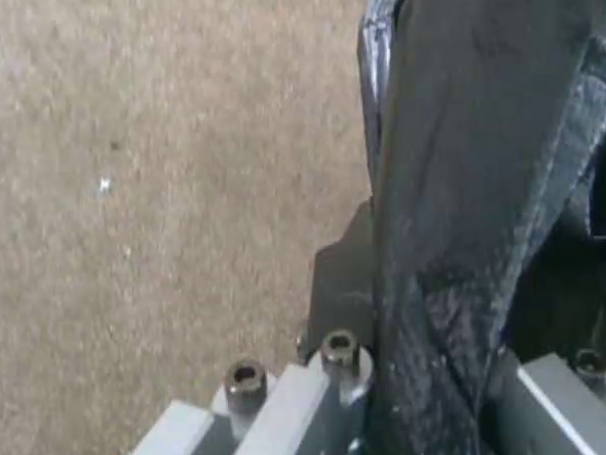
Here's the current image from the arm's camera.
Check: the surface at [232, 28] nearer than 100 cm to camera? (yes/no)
yes
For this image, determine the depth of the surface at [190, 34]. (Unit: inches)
15.7 in
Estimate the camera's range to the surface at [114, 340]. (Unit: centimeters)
33.6 cm
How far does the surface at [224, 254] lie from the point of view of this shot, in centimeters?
36.6 cm
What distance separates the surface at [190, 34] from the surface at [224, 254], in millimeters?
138 mm
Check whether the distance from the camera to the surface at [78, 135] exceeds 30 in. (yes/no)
no
